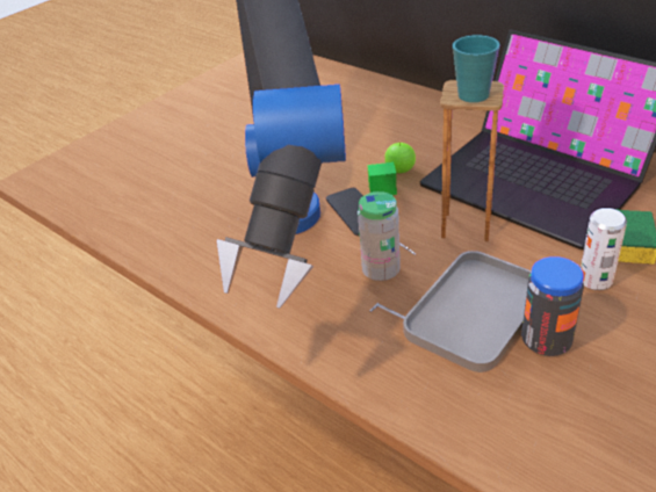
Which is the more distant of the block near (382, 178) and the sponge near (639, 238)? the block
Which is the more distant of point (390, 132) and the can near (603, 248)? point (390, 132)
Which is the more distant of point (639, 145) and the jar near (552, 305)? point (639, 145)
Which is the more distant of point (380, 205) and point (625, 164)? point (625, 164)
Which is the more distant of point (161, 333) and point (540, 31)? point (161, 333)
Looking at this photo, what's the depth of point (549, 190)? 4.4 feet
